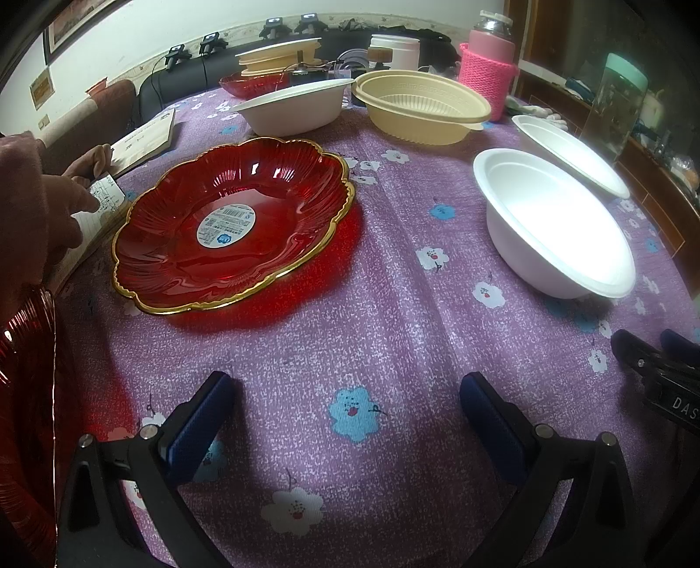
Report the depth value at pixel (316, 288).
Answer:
roughly 139 millimeters
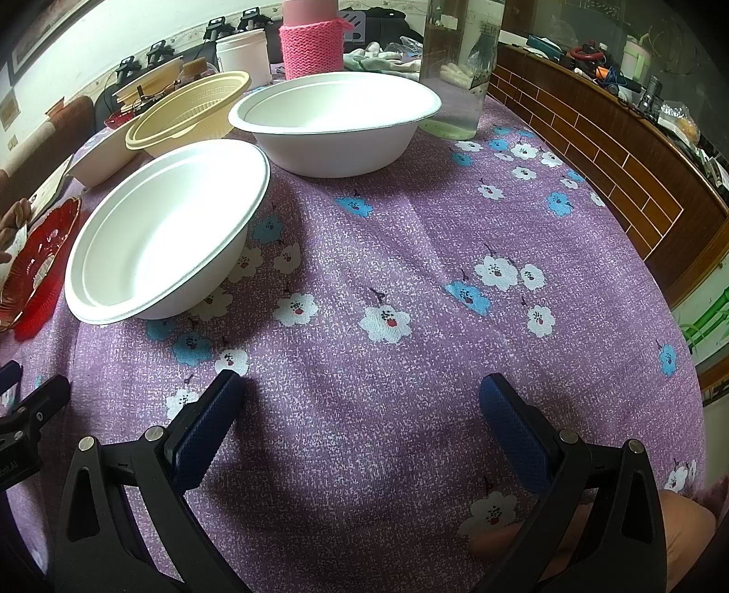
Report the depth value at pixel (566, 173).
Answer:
roughly 190 millimeters
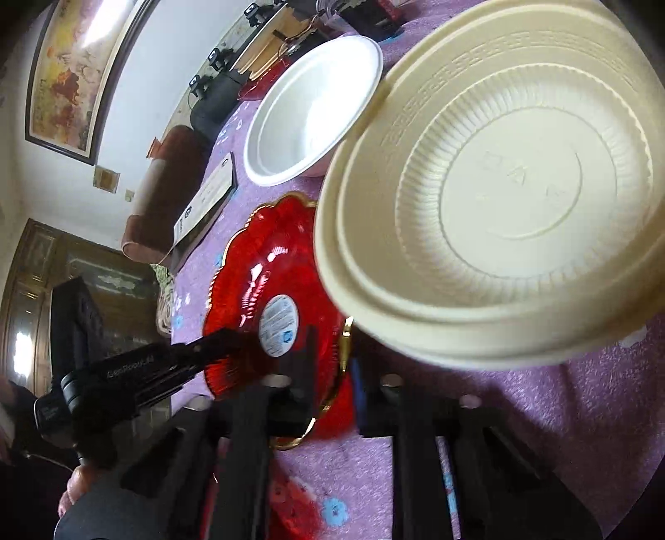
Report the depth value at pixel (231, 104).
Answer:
roughly 1130 millimeters
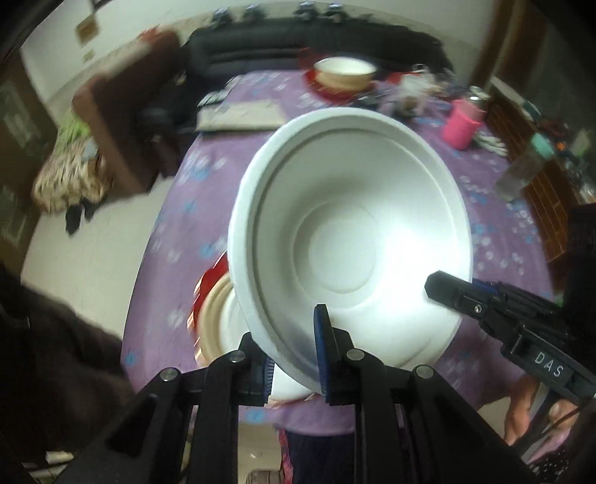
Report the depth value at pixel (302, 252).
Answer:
roughly 140 millimeters
